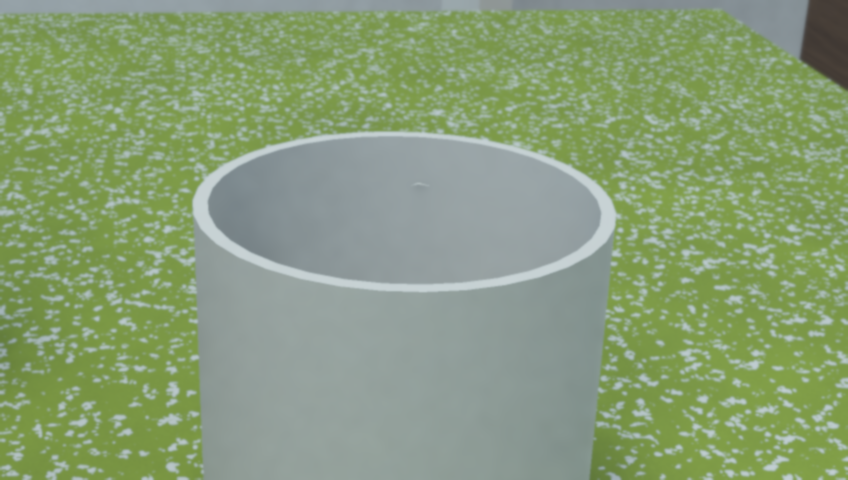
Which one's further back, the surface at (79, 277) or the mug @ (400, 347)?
surface at (79, 277)
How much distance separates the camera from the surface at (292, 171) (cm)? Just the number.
31.0
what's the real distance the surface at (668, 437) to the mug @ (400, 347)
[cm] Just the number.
13.5
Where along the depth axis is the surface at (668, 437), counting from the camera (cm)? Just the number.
35.4
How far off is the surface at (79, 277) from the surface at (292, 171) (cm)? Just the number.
15.0
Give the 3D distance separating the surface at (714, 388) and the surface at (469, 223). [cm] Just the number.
10.3
